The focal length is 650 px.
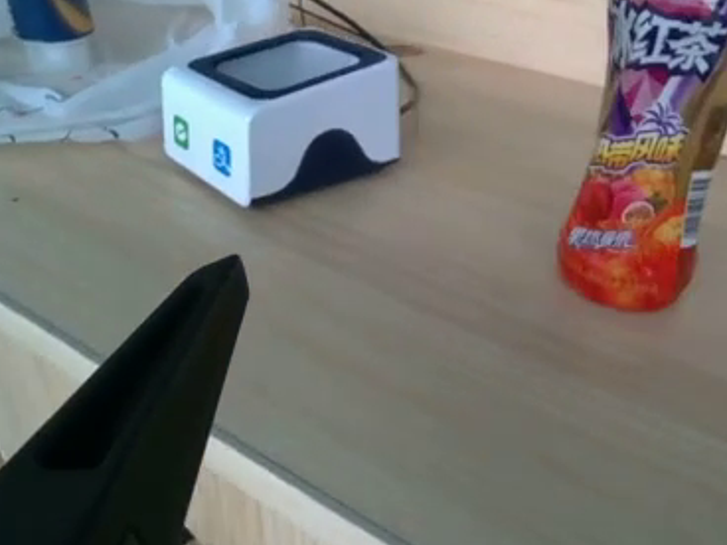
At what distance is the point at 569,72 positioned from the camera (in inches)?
22.26

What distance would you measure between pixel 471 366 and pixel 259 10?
1.260ft

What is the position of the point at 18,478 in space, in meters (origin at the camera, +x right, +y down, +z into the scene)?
(-0.039, 0.024, 0.078)

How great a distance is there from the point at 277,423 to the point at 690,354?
17.3cm

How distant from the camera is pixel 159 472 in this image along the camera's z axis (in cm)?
8.9

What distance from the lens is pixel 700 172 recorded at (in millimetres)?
249

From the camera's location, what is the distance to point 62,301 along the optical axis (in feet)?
0.967

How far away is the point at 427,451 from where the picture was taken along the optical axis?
0.719ft

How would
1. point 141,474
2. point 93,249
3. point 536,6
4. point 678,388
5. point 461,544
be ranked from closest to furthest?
point 141,474
point 461,544
point 678,388
point 93,249
point 536,6

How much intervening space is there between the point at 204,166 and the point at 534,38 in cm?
34.9

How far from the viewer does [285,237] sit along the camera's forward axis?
1.120 feet

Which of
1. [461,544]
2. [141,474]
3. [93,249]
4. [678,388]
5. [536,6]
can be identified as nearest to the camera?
[141,474]

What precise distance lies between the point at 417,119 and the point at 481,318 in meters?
0.254

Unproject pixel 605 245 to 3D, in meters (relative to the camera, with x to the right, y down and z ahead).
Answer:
(0.105, -0.012, 0.272)

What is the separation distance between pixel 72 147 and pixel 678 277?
1.206 feet

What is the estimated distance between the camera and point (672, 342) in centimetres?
26.7

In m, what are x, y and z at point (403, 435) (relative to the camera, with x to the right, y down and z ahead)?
(0.014, 0.057, 0.226)

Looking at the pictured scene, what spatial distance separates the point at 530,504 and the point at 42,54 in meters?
0.519

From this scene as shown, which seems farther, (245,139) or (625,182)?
(245,139)

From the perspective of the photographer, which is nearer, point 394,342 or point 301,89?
point 394,342

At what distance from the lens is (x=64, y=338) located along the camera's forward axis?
0.273 metres

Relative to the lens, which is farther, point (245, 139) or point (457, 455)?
point (245, 139)

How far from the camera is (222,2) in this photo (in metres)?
0.553
